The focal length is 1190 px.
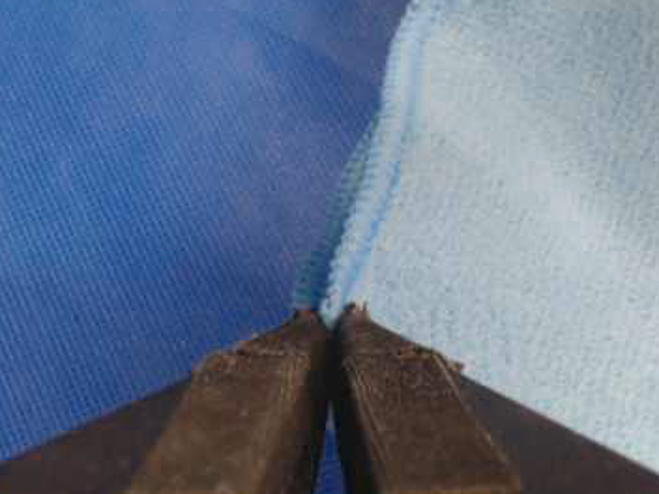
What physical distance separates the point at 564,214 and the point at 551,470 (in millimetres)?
106

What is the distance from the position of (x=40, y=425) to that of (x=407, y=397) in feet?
0.325

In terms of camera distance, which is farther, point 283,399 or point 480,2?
point 480,2

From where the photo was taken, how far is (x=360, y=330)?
0.154m

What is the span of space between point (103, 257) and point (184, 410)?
0.101 metres

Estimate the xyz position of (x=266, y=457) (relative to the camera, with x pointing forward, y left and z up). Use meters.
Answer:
(0.106, 0.006, -0.019)

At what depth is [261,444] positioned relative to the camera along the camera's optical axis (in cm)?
10.8

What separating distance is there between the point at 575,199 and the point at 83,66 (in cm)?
9.5

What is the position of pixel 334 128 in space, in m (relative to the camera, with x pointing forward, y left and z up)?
(0.216, -0.001, 0.021)

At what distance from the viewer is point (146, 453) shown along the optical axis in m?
0.104

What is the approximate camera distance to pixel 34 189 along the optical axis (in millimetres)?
220

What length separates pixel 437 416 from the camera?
0.115m

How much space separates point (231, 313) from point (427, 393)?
8.7cm

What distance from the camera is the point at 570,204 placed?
0.200 m

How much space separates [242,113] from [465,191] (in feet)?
0.151

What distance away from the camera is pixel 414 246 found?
0.196 meters

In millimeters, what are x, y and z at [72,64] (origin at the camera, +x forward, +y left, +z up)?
(227, 49, 35)

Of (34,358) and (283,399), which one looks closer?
(283,399)

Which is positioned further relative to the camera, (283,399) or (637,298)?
(637,298)

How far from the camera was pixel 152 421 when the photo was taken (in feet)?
0.369

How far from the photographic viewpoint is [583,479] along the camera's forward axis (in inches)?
3.76
